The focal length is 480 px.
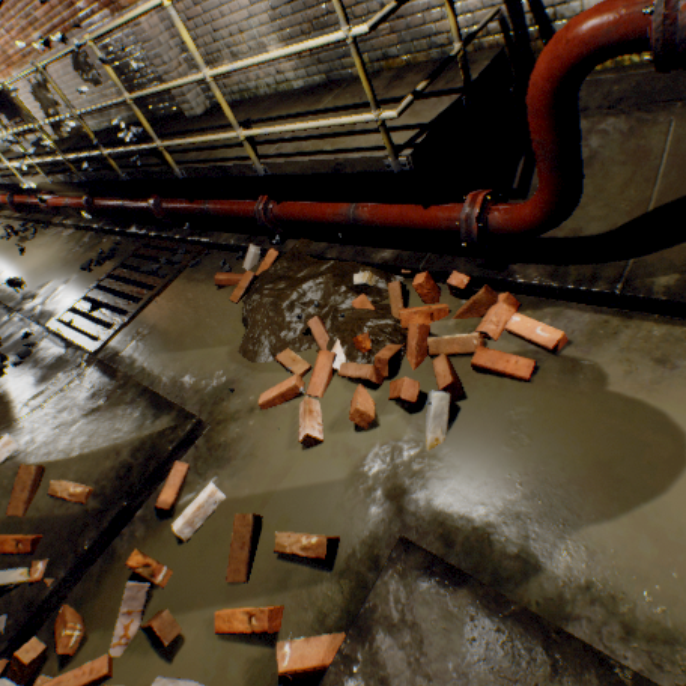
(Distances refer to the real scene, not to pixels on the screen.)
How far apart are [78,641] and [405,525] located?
5.93ft

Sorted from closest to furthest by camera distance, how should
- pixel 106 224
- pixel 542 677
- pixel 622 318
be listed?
pixel 542 677
pixel 622 318
pixel 106 224

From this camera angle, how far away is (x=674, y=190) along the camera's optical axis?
2.83 metres

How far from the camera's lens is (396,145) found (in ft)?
9.59

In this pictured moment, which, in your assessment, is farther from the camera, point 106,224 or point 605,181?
point 106,224

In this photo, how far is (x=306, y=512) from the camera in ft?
8.67

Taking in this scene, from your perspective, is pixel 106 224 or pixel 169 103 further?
pixel 106 224

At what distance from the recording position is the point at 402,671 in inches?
74.6

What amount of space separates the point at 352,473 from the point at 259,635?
85 centimetres

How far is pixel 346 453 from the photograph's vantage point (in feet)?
9.14

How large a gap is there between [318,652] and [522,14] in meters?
3.87

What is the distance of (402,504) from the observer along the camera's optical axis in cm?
247

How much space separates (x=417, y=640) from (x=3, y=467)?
3069mm

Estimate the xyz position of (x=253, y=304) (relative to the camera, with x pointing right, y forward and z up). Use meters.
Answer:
(-0.75, 3.95, 0.33)

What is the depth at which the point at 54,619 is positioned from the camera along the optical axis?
2810 mm

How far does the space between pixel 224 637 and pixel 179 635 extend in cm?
26

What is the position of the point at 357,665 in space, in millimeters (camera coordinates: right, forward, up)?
(49, 1973, -1226)

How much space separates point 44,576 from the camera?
287 cm

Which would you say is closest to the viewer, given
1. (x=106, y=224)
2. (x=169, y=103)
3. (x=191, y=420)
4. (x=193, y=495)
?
(x=193, y=495)

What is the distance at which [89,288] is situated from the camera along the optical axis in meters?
5.74

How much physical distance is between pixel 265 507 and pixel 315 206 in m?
2.28

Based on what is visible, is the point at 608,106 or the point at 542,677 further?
the point at 608,106

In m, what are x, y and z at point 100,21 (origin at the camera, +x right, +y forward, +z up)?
(-3.05, 5.59, 4.04)
